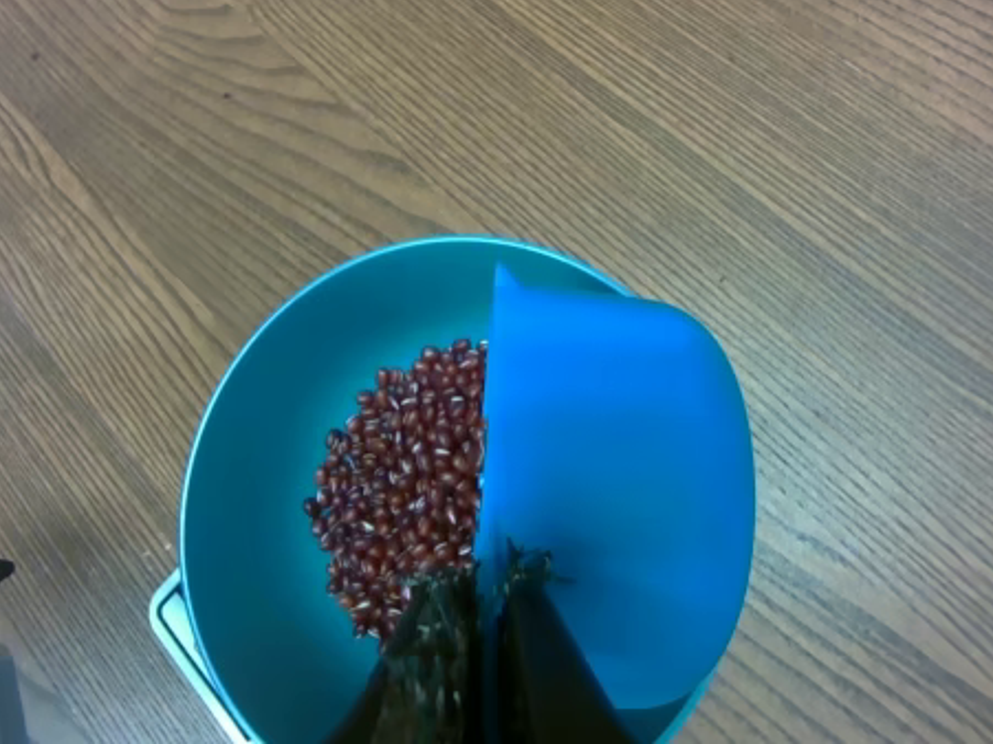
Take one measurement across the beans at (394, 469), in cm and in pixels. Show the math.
True size ≈ 9.6 cm
Edges: (379, 637), (403, 371)
Apparent size = sqrt((403 - 379)^2 + (637 - 371)^2) = 267 px
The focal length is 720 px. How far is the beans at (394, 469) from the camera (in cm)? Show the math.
Depth = focal length * true size / apparent size = 720 * 9.6 / 267 = 25.9 cm
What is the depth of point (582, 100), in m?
0.34
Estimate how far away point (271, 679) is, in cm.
21.9
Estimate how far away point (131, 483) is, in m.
0.33
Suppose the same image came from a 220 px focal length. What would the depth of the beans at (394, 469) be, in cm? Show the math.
Depth = focal length * true size / apparent size = 220 * 9.6 / 267 = 7.9 cm
